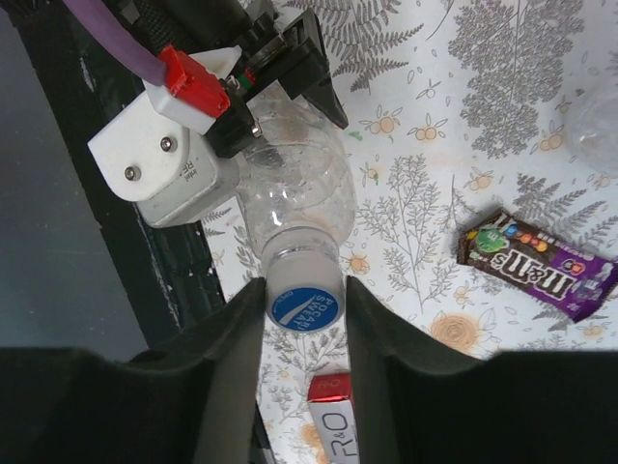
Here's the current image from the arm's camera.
Question: By how much, and which way, is the bottle at column 294, row 190 off to the side of the gripper (inches)?
Answer: 0.2 inches to the left

Question: What's the straight-line gap from fingertip to the purple candy pack at column 567, row 277?
[a] 2.5 inches [b] 22.7 inches [c] 10.9 inches [d] 5.3 inches
Answer: c

Question: How far must you still advance to be level with the bottle at column 294, row 190?
[a] 0.8 inches [b] 3.0 inches [c] 5.8 inches [d] 1.6 inches
Answer: d

